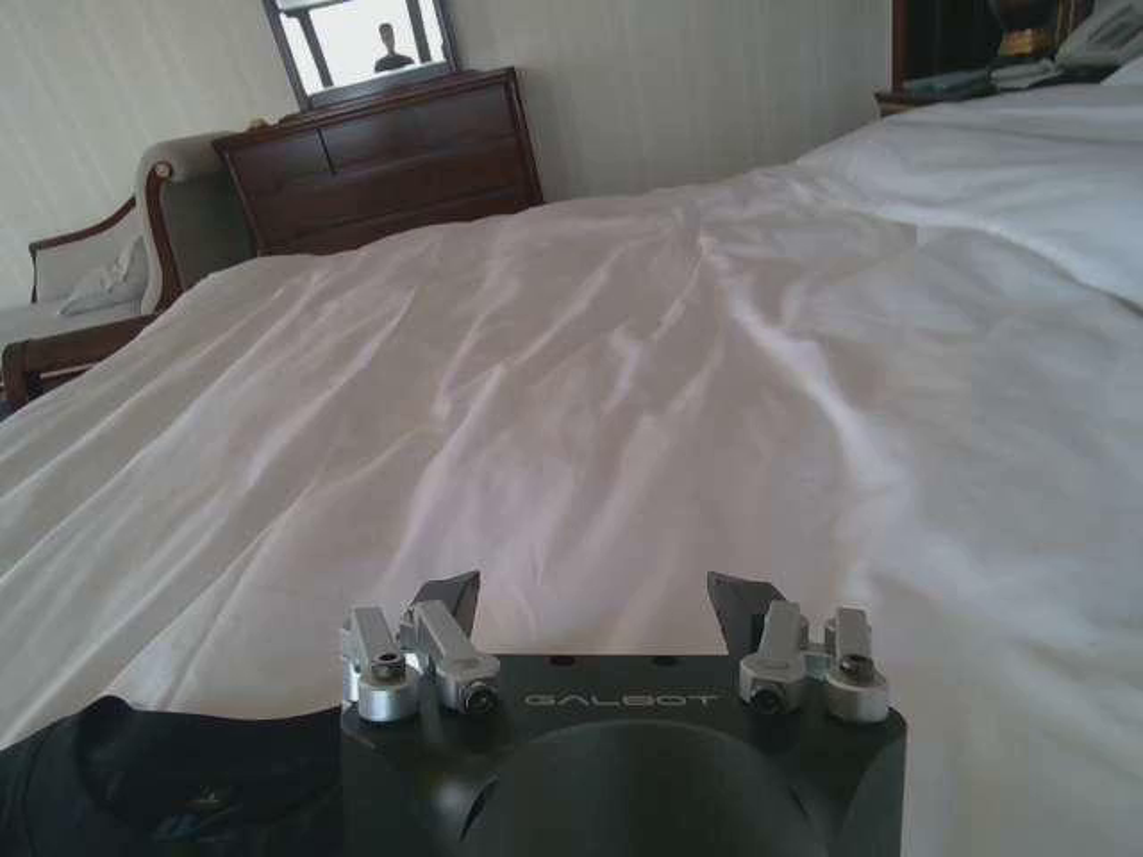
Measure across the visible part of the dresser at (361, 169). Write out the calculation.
Physical size ≈ 110.9 cm
Edge pixels: (239, 197), (526, 133)
Size in pixels = √((526 - 239)² + (197 - 133)²) = 294 px
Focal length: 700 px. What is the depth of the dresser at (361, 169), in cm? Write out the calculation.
Depth = focal length · physical size / size in pixels = 700 · 110.9 / 294 = 264.0 cm
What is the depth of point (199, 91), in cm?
286.3
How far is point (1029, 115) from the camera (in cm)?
86.4
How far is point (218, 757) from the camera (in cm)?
29.3
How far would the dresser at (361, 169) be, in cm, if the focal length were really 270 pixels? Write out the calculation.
Depth = focal length · physical size / size in pixels = 270 · 110.9 / 294 = 101.8 cm
